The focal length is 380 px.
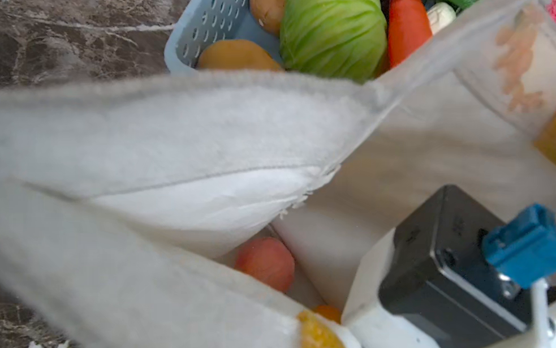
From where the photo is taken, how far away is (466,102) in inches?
5.39

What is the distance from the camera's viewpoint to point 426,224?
9.5 cm

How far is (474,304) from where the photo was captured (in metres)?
0.085

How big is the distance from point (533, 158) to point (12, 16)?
0.374 m

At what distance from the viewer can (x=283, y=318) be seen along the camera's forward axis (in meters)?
0.083

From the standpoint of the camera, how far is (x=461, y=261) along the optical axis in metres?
0.088

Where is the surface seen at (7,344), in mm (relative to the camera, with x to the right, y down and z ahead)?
(-158, 95, 247)

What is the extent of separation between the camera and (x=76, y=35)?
1.094 ft

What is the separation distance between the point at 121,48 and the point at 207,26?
90 millimetres

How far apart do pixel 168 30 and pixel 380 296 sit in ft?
1.045

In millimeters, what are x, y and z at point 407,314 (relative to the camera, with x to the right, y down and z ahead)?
(33, 34, 93)

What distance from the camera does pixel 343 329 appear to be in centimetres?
9.0

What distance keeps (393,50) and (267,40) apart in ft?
0.404

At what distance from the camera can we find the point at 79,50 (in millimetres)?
329

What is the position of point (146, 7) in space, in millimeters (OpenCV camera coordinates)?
(-112, -135, 357)

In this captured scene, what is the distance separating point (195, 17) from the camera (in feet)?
0.868
